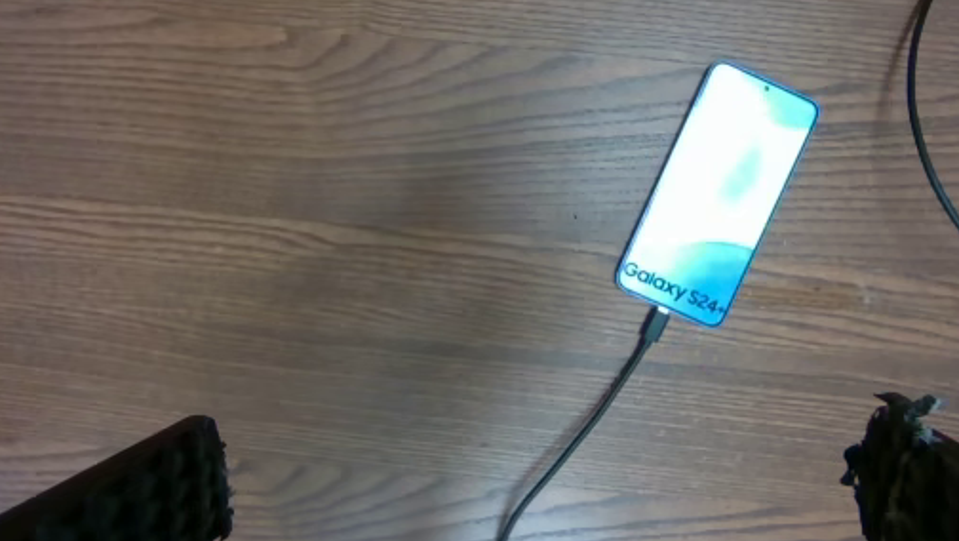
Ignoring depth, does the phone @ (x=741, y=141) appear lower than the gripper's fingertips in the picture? No
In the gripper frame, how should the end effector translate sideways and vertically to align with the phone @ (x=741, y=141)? 13.6 cm to the right and 4.8 cm down
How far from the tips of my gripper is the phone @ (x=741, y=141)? Around 33.7 cm
